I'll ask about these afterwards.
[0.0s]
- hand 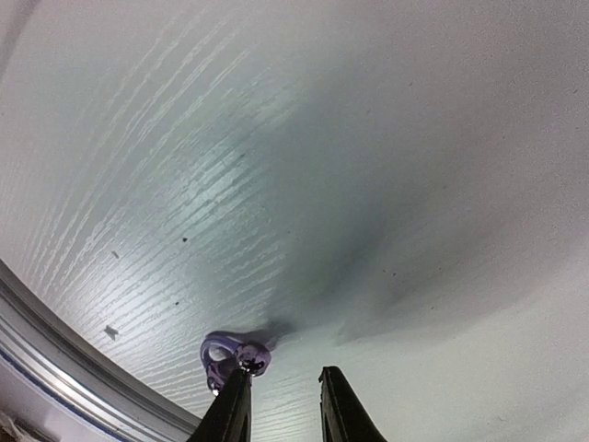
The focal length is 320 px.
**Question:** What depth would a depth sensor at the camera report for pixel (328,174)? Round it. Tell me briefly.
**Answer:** Pixel (328,174) has a depth from the camera of 3 inches.

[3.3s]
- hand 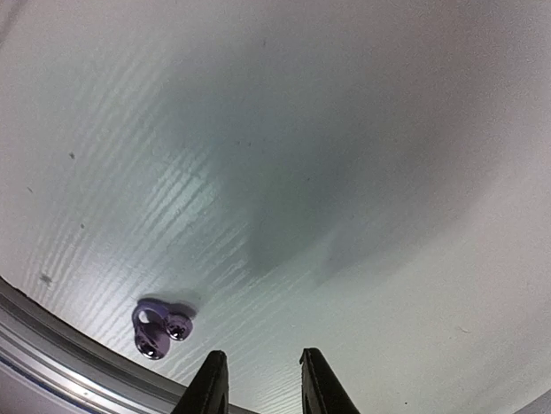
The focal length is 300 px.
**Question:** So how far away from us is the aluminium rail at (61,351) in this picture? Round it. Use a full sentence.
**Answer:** The camera is separated from the aluminium rail at (61,351) by 6 inches.

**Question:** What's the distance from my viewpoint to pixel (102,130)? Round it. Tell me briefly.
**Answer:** Pixel (102,130) is at a depth of 3 inches.

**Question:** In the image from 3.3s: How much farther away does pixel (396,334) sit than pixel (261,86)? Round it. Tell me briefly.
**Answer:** The extra depth of pixel (396,334) over pixel (261,86) is 2 inches.

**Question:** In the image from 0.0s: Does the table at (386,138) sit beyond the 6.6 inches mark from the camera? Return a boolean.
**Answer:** False

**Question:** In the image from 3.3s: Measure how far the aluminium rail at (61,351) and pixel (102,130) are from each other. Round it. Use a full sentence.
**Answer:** A string stretched from the aluminium rail at (61,351) to pixel (102,130) would measure 6 inches.

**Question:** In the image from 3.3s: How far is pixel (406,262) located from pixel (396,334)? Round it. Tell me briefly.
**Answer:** distance from pixel (406,262) to pixel (396,334) is roughly 2 inches

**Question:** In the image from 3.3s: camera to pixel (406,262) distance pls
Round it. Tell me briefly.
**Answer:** Pixel (406,262) lies at roughly 5 inches from the camera.

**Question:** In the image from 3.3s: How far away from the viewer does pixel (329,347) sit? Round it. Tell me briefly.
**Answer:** The depth of pixel (329,347) is 6 inches.

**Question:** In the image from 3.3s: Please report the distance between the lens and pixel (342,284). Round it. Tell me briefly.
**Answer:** Judging by eye, pixel (342,284) is 5 inches from the camera.

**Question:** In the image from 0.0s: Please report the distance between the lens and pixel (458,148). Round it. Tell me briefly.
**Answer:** Pixel (458,148) lies at roughly 3 inches from the camera.

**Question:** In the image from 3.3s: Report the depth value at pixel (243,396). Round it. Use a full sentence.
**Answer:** The estimated depth of pixel (243,396) from the camera is 7 inches.

